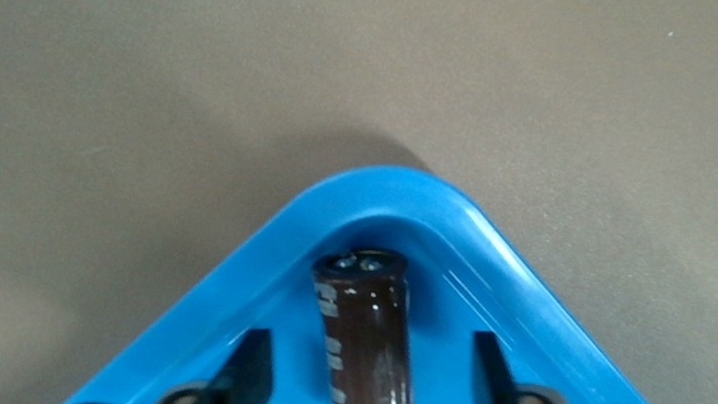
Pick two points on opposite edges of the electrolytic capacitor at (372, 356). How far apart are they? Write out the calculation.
Real size ≈ 2.4 cm
Endpoints: (326, 359), (408, 355)
Size in pixels = √((408 − 326)² + (359 − 355)²) = 82 px
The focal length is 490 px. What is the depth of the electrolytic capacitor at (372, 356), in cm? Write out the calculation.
Distance from the camera = focal length × real size ÷ size in pixels = 490 × 2.4 ÷ 82 = 14.3 cm
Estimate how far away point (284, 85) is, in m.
0.156
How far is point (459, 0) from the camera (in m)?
0.154
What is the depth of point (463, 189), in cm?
16.5
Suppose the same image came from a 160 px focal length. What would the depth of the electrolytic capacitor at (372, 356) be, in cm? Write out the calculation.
Distance from the camera = focal length × real size ÷ size in pixels = 160 × 2.4 ÷ 82 = 4.7 cm
